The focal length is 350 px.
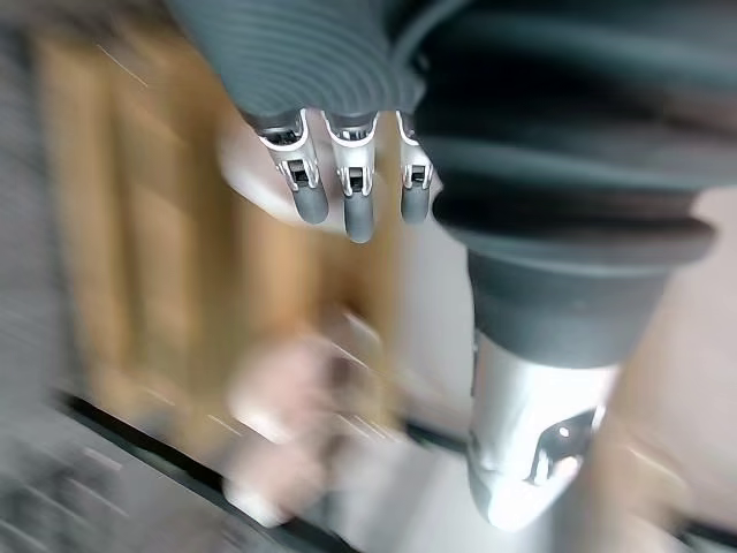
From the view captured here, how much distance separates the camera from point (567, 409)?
6.1cm

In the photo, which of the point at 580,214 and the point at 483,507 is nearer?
the point at 580,214

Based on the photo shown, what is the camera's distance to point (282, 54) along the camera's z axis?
65 millimetres

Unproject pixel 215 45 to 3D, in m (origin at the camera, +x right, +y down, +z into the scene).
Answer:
(-0.030, -0.045, 0.065)

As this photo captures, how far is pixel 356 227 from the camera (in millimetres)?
191

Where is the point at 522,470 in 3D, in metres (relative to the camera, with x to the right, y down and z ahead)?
(0.026, 0.034, 0.064)

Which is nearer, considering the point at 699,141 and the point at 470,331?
the point at 699,141

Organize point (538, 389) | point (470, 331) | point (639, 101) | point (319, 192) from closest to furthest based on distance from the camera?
point (639, 101) < point (538, 389) < point (319, 192) < point (470, 331)

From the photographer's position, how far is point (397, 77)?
0.205 feet

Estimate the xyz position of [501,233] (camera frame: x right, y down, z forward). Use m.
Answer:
(0.019, -0.008, 0.055)

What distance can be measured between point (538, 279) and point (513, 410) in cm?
2.5

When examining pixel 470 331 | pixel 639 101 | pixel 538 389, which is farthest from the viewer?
pixel 470 331

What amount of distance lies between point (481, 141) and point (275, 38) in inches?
1.62

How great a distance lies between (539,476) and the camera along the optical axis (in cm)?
6.4

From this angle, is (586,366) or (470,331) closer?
(586,366)

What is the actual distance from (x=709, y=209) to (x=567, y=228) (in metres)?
0.554

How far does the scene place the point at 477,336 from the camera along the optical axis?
7.2cm

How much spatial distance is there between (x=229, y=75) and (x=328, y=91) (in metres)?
0.022

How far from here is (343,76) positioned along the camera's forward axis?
6.8 cm

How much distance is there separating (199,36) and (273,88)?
0.059ft

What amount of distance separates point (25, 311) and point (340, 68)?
75.2cm

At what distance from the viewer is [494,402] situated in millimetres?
67

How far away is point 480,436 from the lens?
69 mm
